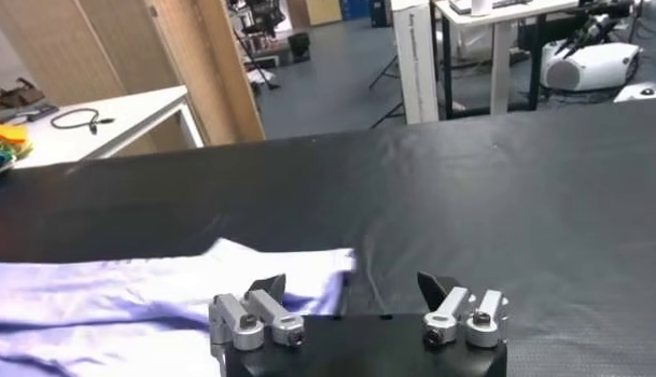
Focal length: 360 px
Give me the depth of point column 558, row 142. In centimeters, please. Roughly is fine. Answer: 45 centimeters
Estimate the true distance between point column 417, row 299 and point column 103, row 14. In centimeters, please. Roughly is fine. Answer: 235 centimeters
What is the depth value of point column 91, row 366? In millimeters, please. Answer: 298 millimeters
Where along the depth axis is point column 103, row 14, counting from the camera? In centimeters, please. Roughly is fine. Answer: 196 centimeters
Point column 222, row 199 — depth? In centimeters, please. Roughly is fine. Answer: 52 centimeters
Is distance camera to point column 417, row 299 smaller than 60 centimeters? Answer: yes
